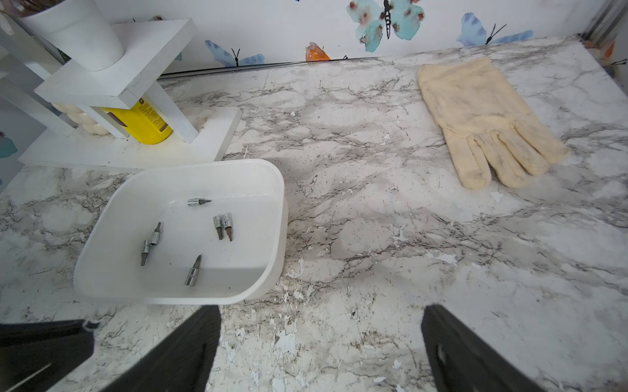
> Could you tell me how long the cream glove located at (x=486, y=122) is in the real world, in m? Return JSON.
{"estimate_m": 0.241}
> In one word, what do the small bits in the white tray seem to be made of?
metal
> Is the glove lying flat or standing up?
lying flat
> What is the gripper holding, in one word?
nothing
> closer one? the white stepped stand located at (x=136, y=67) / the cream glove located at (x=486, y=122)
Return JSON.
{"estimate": "white stepped stand"}
